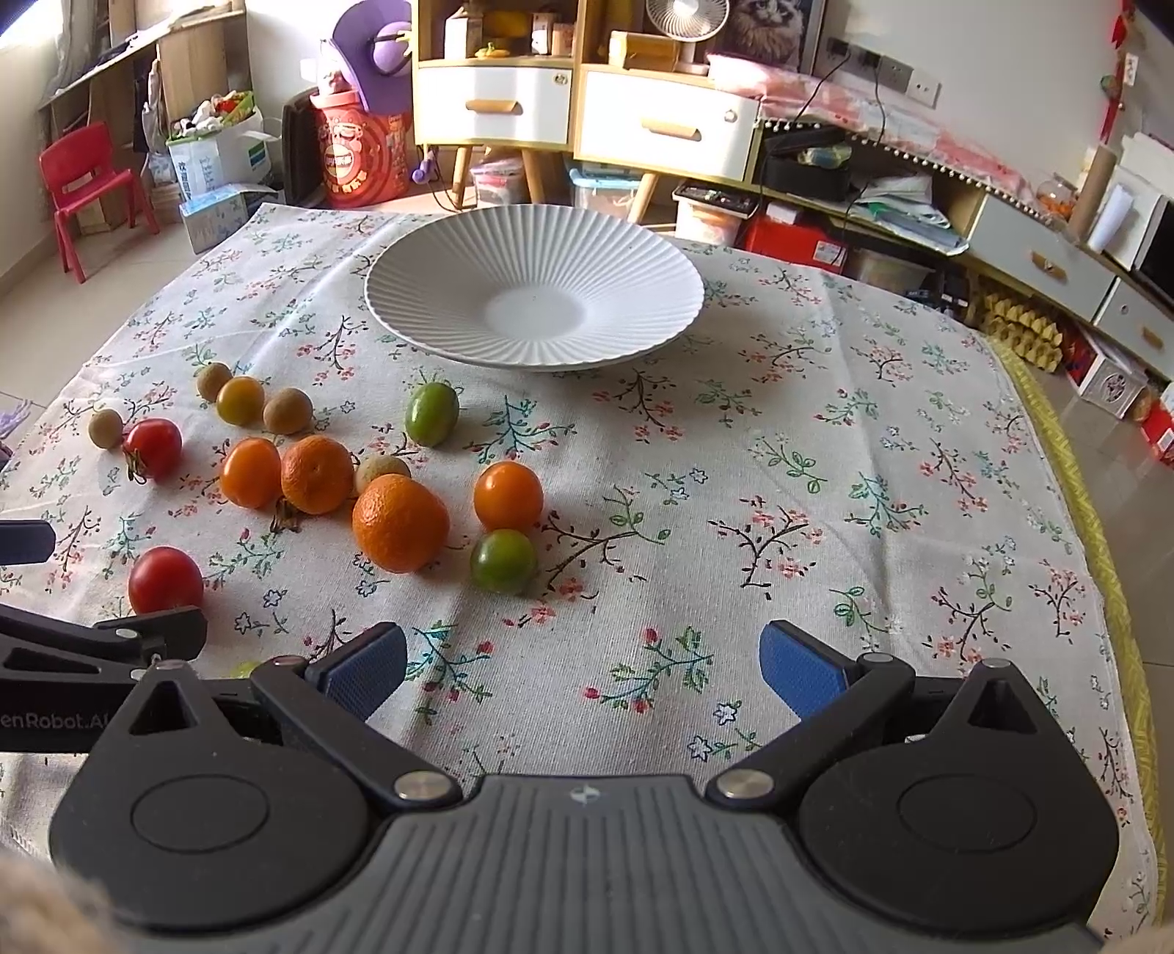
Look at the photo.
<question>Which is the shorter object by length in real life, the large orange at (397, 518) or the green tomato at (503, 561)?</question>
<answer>the green tomato</answer>
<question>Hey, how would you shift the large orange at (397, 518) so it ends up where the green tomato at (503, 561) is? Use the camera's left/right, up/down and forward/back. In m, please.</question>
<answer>right: 0.040 m, down: 0.017 m, forward: 0.011 m</answer>
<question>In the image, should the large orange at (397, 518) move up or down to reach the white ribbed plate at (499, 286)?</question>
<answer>up</answer>
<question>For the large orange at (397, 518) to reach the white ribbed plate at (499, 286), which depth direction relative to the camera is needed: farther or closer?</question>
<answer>farther</answer>
